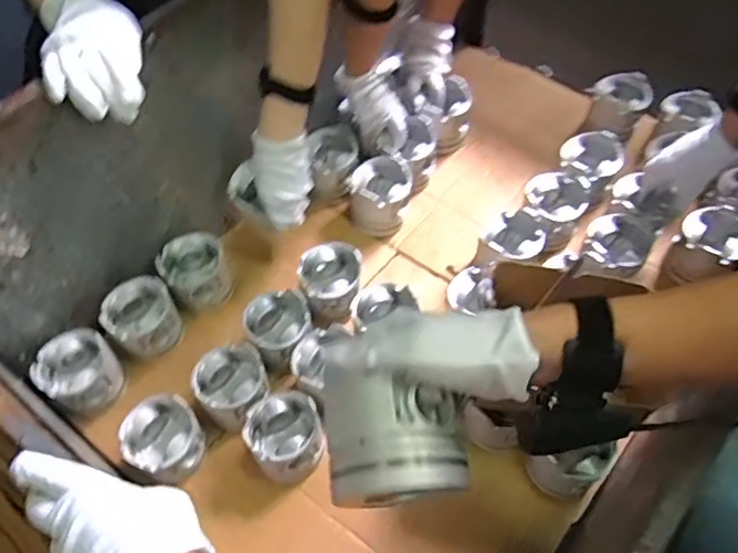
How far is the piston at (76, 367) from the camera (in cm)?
85.1
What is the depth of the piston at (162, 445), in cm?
81.6
